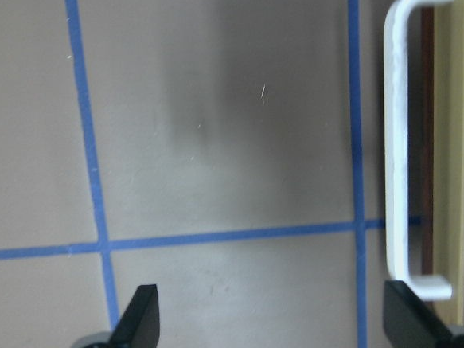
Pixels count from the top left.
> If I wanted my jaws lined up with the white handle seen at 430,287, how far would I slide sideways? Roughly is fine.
Right 12 centimetres.
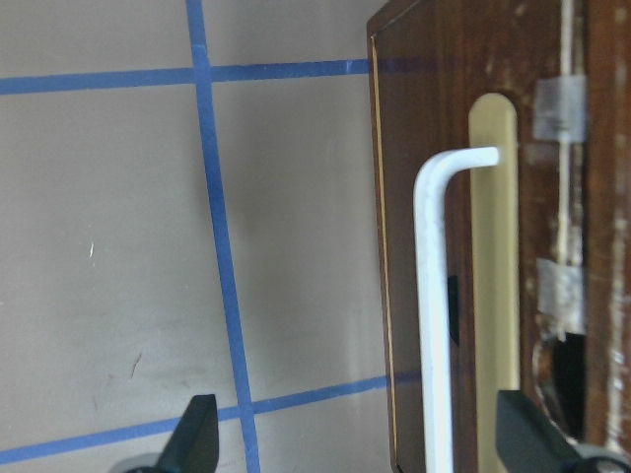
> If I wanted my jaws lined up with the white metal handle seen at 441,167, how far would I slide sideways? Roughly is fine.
Right 4 centimetres.
